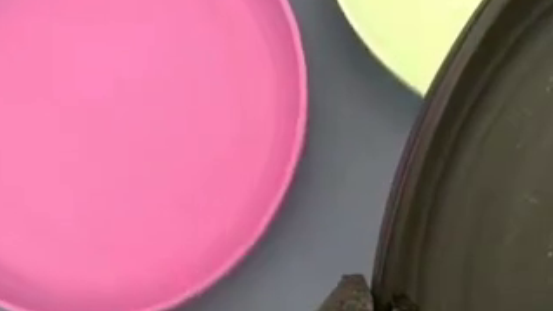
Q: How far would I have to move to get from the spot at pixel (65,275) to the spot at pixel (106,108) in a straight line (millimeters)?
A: 79 millimeters
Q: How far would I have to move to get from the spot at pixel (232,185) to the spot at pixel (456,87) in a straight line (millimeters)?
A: 162 millimeters
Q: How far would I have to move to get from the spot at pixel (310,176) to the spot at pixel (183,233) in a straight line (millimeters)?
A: 63 millimeters
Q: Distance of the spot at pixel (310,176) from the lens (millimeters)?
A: 259 millimeters
